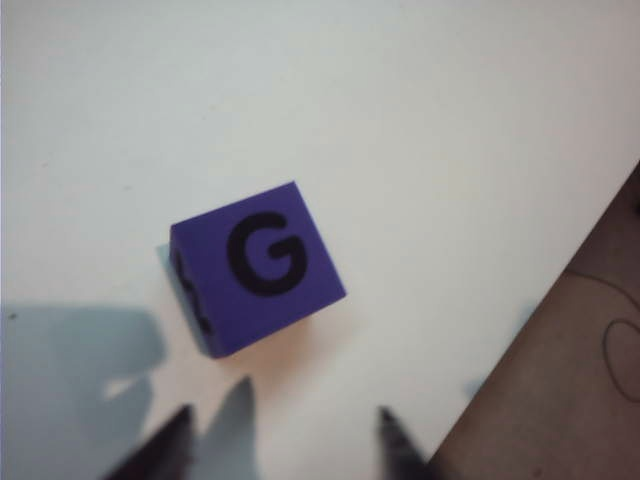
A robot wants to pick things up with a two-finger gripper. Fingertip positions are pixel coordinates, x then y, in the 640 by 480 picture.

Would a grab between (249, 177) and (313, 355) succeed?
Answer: Yes

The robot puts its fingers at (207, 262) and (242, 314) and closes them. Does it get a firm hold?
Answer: No

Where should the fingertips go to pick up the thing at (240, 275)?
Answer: [[232, 193], [280, 361]]

